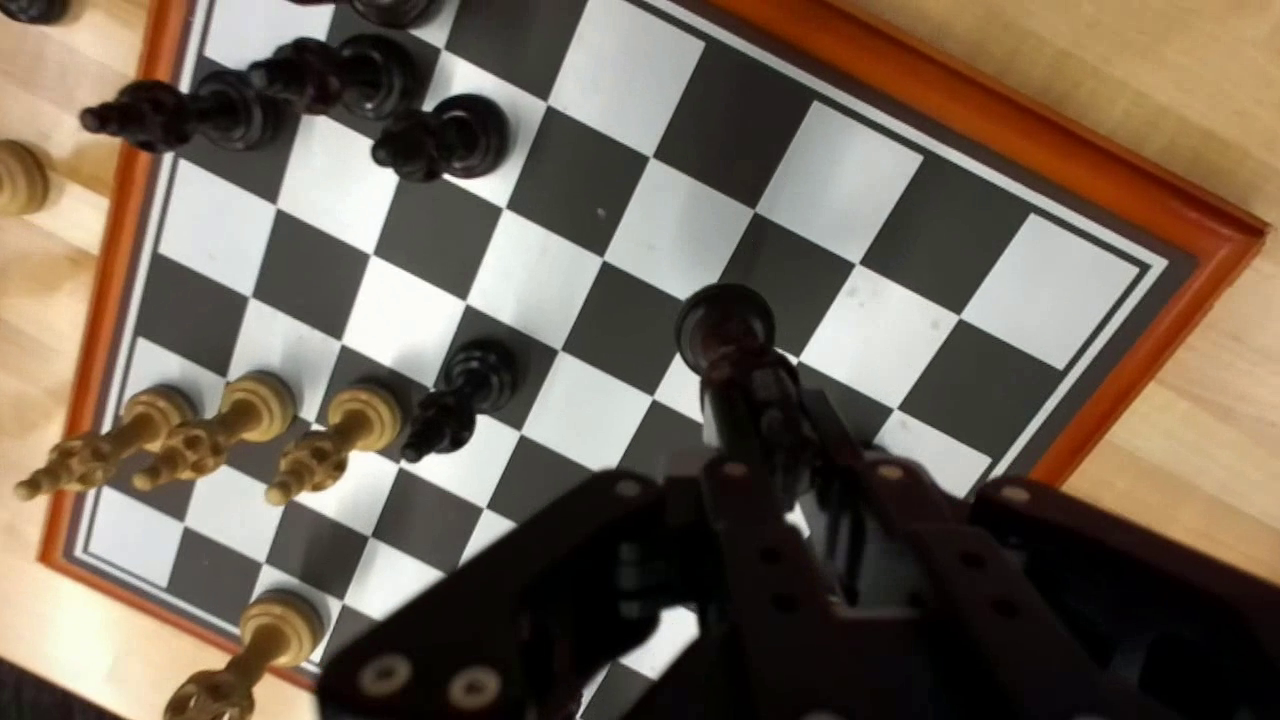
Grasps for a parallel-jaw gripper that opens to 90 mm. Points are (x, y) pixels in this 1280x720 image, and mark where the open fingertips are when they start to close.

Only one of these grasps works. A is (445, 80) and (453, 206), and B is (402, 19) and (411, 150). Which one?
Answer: A

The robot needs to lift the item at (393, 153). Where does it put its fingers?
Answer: [[402, 75], [473, 210]]

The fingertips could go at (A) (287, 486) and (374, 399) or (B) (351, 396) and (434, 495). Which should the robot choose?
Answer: A

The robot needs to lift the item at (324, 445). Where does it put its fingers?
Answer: [[296, 389], [369, 505]]

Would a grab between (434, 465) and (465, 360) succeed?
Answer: Yes

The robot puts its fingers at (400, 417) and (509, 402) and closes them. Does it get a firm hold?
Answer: Yes

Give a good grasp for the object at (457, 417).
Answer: [[411, 387], [490, 445]]

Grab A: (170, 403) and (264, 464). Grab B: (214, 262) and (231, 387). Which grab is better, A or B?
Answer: A

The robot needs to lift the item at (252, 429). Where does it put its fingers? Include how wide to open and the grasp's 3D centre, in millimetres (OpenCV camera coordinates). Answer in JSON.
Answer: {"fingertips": [[176, 388], [250, 483]], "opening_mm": 42, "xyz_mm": [-156, 28, 267]}

